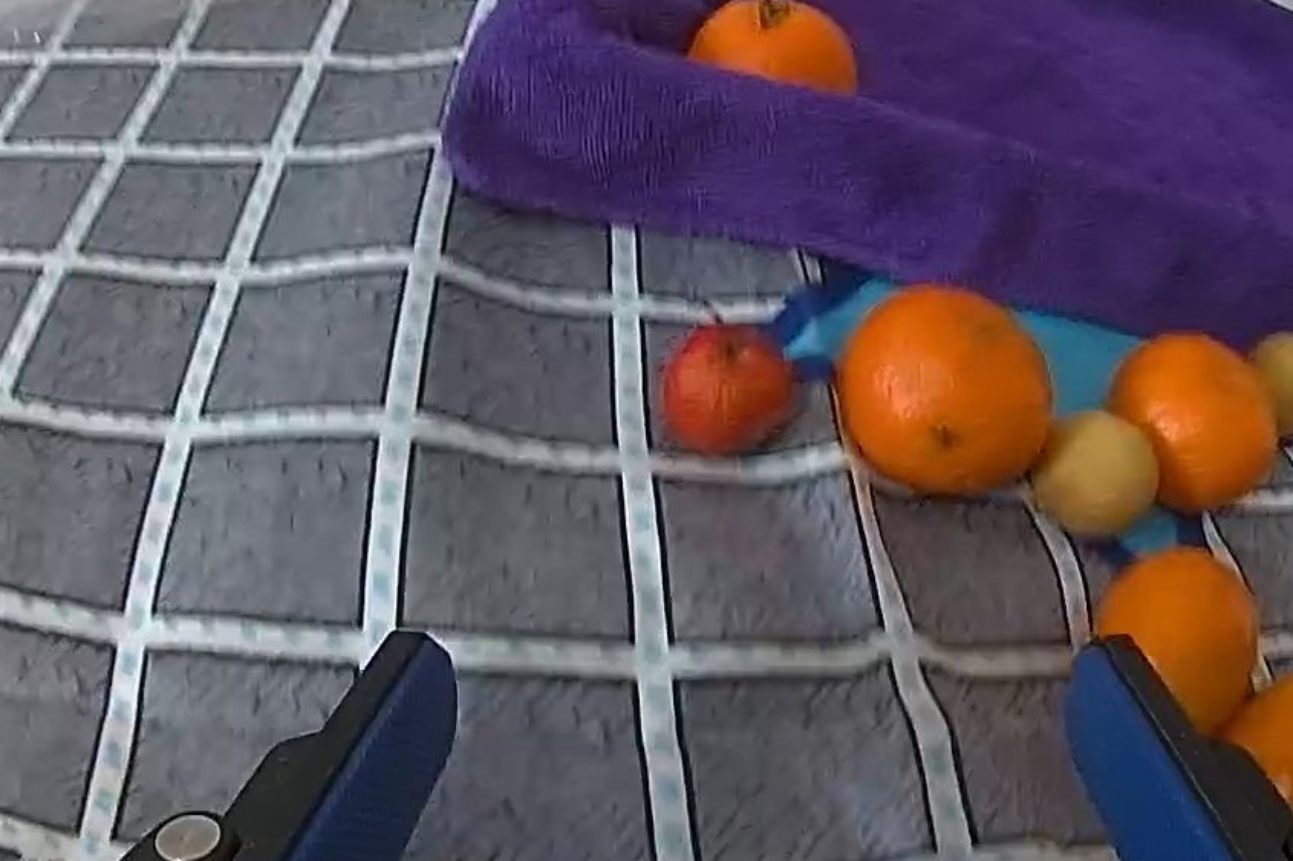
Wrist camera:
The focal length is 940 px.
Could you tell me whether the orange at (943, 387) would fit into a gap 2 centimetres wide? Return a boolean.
False
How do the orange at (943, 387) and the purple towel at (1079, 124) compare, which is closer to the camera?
The orange.
